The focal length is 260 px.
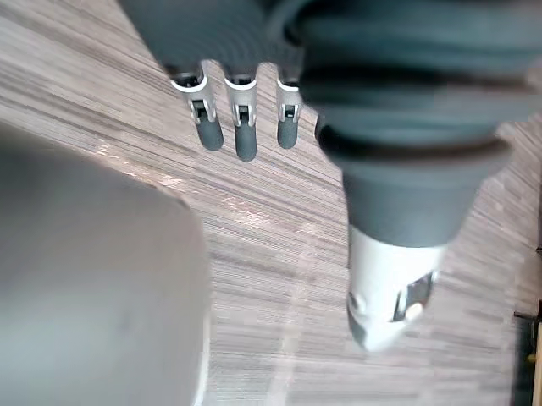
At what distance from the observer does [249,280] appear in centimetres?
54.0

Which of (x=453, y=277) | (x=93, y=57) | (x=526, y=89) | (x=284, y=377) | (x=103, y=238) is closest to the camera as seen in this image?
(x=526, y=89)

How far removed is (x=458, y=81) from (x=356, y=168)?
1.46 inches

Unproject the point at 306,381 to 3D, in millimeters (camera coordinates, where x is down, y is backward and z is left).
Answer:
(392, -592, -64)

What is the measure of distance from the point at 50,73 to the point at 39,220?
0.480 meters

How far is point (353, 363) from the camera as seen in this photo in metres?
0.664

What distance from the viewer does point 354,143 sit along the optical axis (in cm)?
7.6

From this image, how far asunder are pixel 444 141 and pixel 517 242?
140.8 cm

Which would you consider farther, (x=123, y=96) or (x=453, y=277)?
(x=453, y=277)

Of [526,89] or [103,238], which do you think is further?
[103,238]

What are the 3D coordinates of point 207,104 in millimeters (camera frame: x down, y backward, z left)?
(-60, -145, 40)

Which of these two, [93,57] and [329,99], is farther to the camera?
[93,57]

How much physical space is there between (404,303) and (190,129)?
485mm

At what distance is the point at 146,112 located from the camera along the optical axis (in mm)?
464

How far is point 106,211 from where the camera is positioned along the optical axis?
0.101 m

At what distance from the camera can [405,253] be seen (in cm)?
10.2

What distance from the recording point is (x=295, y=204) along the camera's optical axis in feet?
1.994

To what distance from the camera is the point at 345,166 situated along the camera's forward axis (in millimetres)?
82

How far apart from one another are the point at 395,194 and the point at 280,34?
0.208 ft

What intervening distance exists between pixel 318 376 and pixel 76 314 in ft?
2.169

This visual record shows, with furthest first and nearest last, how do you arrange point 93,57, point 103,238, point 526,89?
point 93,57, point 103,238, point 526,89

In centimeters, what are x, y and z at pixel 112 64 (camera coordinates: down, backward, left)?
(-25.0, -44.4, 28.6)

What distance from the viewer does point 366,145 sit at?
75mm
